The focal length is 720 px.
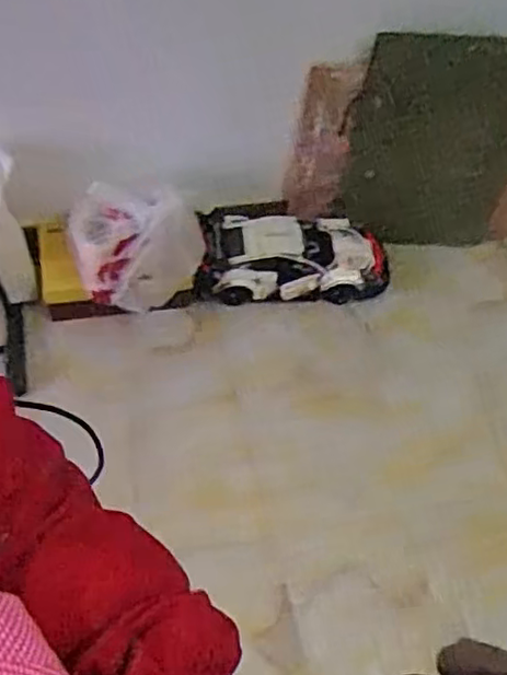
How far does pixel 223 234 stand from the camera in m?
1.700

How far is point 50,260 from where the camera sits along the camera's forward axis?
1.572 meters

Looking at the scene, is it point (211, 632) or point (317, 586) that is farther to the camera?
point (317, 586)

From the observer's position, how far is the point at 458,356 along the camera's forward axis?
1.675m

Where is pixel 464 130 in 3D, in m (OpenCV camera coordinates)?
(0.441, -0.428, 1.553)

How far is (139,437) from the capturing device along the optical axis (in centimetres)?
152.5

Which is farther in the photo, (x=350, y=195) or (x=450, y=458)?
(x=350, y=195)

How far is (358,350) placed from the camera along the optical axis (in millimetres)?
1651

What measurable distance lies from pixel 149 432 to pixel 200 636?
1.211 metres

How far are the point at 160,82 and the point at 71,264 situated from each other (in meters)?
0.516

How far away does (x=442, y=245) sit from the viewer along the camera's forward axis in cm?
179.1

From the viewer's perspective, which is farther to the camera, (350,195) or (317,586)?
(350,195)

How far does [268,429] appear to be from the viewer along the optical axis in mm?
1544

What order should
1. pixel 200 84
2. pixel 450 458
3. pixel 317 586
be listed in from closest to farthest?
1. pixel 200 84
2. pixel 317 586
3. pixel 450 458

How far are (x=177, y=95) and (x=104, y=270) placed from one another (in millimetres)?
407

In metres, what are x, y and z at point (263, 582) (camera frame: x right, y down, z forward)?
(0.019, 0.470, 1.346)

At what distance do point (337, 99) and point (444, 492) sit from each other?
0.816 metres

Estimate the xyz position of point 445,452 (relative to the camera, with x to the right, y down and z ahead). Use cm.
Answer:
(41.5, 25.0, 154.5)

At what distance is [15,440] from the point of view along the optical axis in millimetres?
374

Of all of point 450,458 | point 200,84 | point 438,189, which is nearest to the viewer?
point 200,84

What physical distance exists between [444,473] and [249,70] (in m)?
0.887

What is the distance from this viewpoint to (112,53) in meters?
1.102

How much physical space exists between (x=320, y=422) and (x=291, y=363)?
0.499ft
